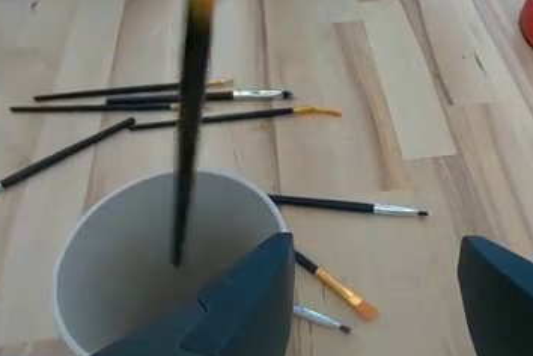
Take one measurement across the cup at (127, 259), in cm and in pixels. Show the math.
Physical size ≈ 8.3 cm
Edge pixels: (52, 300), (259, 190)
Size in the image = √((259 - 52)² + (300 - 190)²) = 234 px
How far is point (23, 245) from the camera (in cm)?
32.1
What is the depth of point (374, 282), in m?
0.31
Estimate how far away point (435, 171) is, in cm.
35.8
